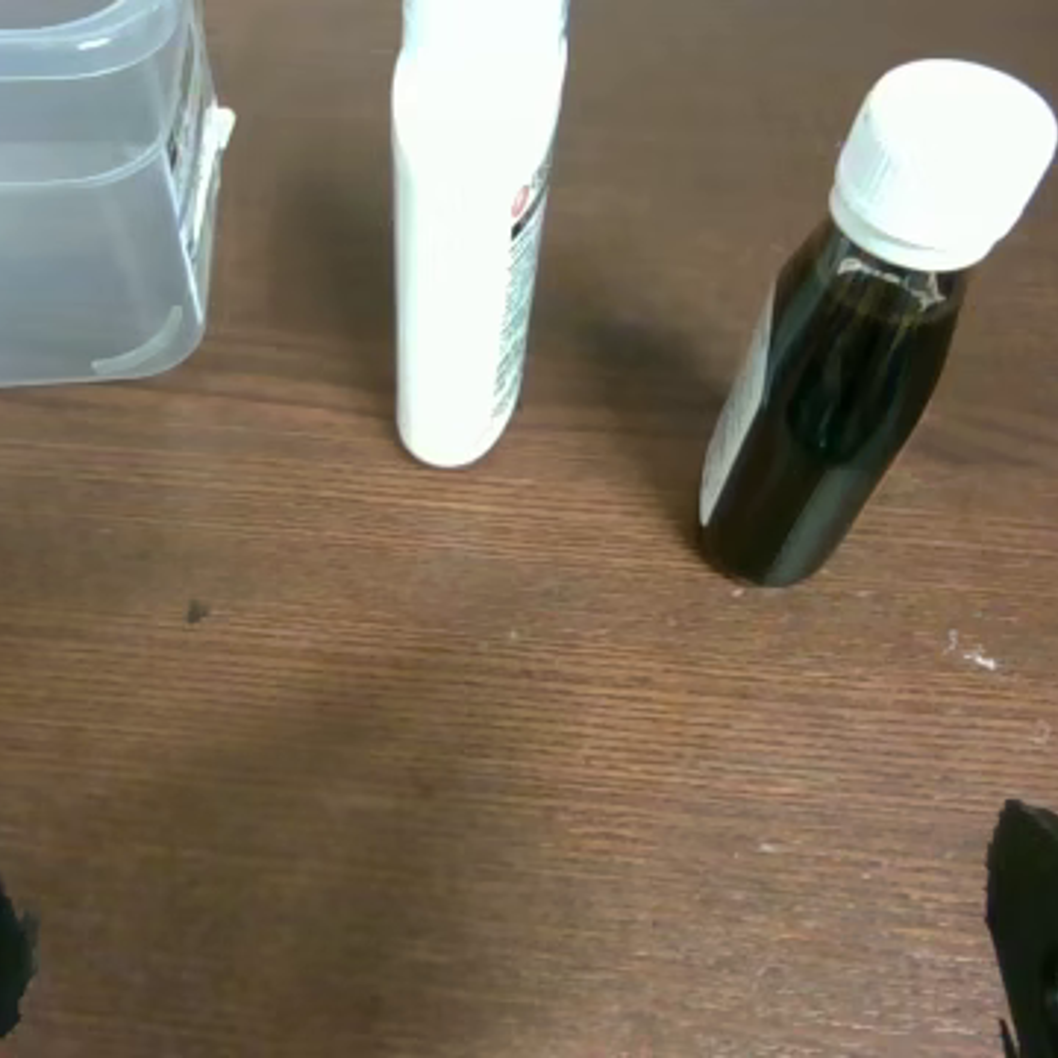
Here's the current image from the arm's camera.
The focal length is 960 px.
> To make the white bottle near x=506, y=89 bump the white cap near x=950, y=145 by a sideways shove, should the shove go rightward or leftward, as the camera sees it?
rightward
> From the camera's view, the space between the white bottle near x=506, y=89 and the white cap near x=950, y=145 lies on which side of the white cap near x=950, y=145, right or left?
left
